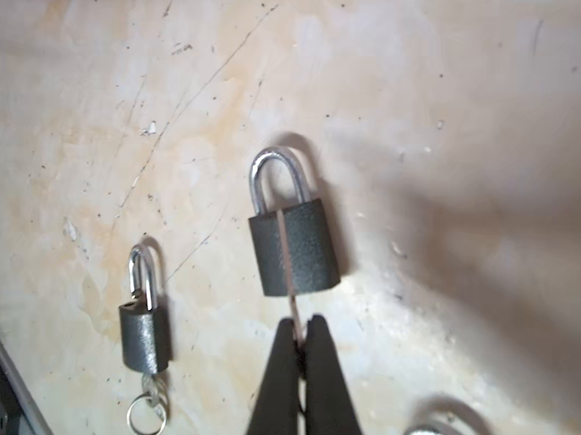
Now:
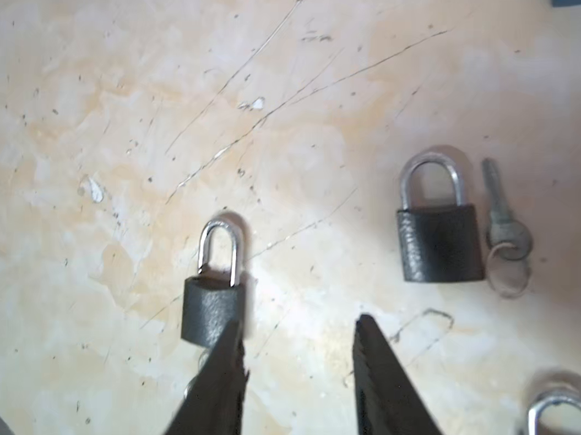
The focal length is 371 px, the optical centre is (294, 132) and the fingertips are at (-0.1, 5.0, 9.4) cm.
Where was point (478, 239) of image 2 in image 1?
[330, 239]
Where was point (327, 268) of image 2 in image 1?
[220, 284]
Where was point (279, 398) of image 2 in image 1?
[205, 421]
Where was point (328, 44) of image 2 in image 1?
[190, 52]
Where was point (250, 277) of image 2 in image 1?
[169, 300]
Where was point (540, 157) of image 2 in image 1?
[383, 127]
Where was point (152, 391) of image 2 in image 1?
[124, 409]
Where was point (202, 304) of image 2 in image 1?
[135, 330]
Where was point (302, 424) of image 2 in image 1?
out of view
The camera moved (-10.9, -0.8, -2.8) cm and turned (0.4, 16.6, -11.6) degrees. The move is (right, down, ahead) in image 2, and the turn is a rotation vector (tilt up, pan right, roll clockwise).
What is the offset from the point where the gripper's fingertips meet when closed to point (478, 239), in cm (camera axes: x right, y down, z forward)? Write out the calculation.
In image 1: (330, 239)
Lens distortion: small
With the camera's turn undone = (330, 239) rotated by (-0.4, -16.6, 11.6) degrees = (199, 238)
Disparity in x = 199 - 478 = -279 px
Pixels from centre = 199 - 294 = -95 px
Depth = (focal length · move right - pixels from centre · move ahead) / disparity = (371 · (-10.9) - (-95) · (-2.8)) / (-279) = (-4043.9 - 266) / (-279) = -4309.9 / (-279) = 15.4 cm
Right of the camera ≈ 7.6 cm
Down from the camera ≈ 4.2 cm
From the fingertips = (right, down, depth) - fingertips = (7.6, 4.2, 15.4) - (-0.1, 5.0, 9.4) = (7.7, -0.8, 6.0) cm
Between the fingers? no
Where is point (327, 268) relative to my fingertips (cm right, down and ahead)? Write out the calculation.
In image 1: (220, 284)
Lens distortion: small
With the camera's turn undone = (220, 284) rotated by (-0.4, -16.6, 11.6) degrees = (63, 274)
Disparity in x = 63 - 327 = -264 px
Pixels from centre = 63 - 294 = -231 px
Depth = (focal length · move right - pixels from centre · move ahead) / disparity = (371 · (-10.9) - (-231) · (-2.8)) / (-264) = (-4043.9 - 646.8) / (-264) = -4690.7 / (-264) = 17.8 cm
Right of the camera ≈ 1.6 cm
Down from the camera ≈ 6.1 cm
From the fingertips = (right, down, depth) - fingertips = (1.6, 6.1, 17.8) - (-0.1, 5.0, 9.4) = (1.7, 1.1, 8.4) cm
Between the fingers? no
